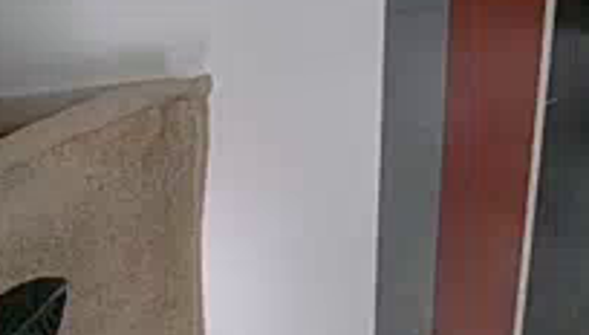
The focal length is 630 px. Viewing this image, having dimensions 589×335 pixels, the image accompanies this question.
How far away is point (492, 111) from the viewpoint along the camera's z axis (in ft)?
8.069

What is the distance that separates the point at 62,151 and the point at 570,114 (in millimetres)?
3298

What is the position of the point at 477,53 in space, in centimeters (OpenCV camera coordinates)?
(67.8, -42.2, 226.1)

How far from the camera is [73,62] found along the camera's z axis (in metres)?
0.282

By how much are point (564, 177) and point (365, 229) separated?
123.46 inches

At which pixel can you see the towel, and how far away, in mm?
[122,252], 308 mm

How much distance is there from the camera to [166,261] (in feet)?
1.060

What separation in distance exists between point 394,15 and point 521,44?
3.208ft

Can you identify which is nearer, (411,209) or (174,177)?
(174,177)

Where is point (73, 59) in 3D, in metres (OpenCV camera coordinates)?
(-0.099, -0.049, 0.281)

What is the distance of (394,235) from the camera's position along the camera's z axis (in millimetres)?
2078

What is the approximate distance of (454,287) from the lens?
252.6 cm

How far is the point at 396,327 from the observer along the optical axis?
7.335 ft

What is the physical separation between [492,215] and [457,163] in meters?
0.469

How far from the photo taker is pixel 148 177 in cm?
30.7

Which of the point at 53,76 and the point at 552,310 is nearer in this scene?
the point at 53,76

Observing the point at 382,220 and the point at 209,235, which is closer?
the point at 209,235

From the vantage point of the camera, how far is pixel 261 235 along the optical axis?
0.393m
